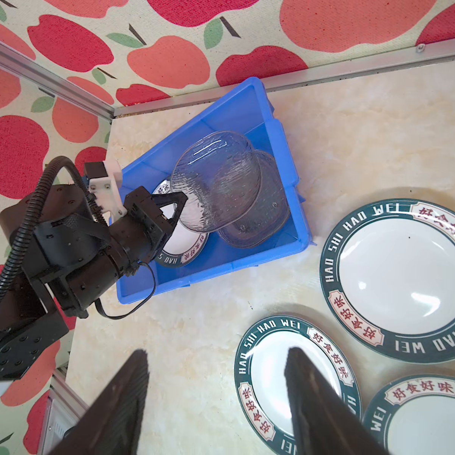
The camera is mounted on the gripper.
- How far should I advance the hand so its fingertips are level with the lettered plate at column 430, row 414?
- 4 inches
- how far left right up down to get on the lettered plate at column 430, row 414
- right 10 inches; down 9 inches
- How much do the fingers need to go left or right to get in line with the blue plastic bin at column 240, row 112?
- right 2 inches
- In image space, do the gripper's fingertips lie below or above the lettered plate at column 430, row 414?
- above
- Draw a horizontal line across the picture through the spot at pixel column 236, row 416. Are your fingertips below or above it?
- above
